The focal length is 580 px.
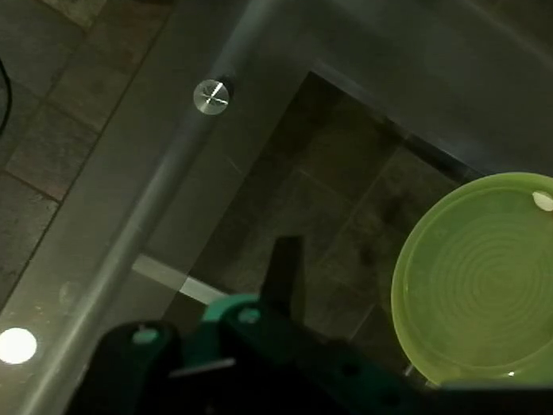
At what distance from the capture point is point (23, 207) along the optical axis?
1224 mm

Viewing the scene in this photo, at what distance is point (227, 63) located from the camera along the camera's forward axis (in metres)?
0.417

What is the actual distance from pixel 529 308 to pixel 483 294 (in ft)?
0.141

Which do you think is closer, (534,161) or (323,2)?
(323,2)

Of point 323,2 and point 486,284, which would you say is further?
point 486,284

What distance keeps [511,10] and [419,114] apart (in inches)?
34.44

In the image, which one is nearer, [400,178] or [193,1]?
[193,1]

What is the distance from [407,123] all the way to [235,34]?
141 millimetres

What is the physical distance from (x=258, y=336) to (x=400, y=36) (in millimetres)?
349

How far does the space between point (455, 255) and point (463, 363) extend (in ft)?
0.301

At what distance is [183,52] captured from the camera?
41.6 cm

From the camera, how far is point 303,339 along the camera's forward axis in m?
0.108

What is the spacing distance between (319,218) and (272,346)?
1.124 ft

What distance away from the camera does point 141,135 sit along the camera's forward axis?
0.430 meters

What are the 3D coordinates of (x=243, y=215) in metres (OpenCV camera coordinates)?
(-0.024, 0.006, 0.446)

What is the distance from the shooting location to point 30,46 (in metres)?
1.148

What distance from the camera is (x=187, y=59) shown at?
1.368 feet

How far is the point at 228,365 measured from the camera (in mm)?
113

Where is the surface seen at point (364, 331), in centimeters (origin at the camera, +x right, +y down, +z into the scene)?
(7.2, 10.1, 47.3)

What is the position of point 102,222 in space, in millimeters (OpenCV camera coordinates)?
(-124, 10, 445)

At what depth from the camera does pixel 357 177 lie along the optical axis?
0.439m
